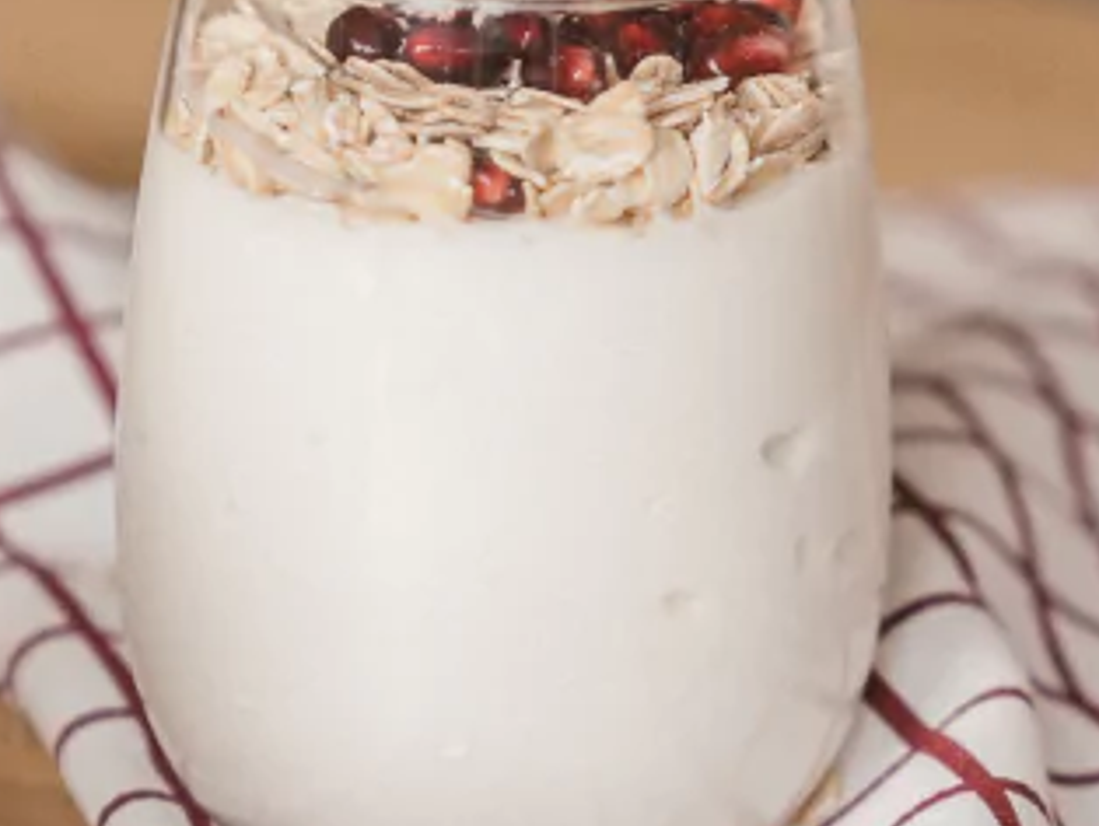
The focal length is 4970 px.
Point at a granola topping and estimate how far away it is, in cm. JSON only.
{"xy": [509, 85], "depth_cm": 51.6}
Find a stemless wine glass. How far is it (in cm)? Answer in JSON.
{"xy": [509, 362], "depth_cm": 51.3}
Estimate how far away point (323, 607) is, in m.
0.522
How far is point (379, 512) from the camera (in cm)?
51.8
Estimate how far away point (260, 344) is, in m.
0.522
